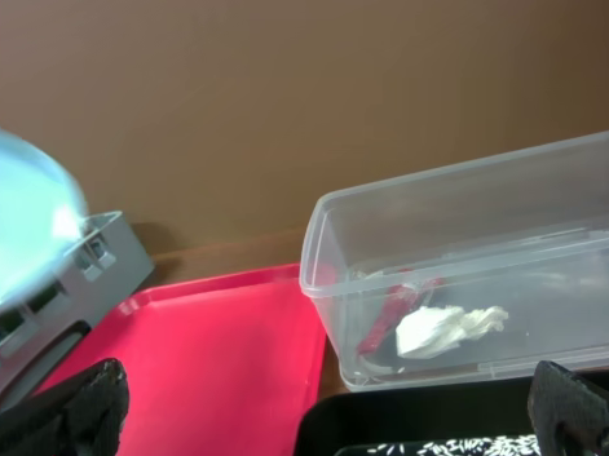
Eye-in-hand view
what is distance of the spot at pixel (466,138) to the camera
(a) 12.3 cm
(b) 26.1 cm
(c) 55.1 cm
(c)
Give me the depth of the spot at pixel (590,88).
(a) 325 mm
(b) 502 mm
(b)
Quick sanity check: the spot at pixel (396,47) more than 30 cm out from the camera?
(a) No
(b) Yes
(b)
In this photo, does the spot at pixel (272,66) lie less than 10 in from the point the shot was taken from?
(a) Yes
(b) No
(b)
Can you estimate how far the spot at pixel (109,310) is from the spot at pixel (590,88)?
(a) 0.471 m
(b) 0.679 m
(b)
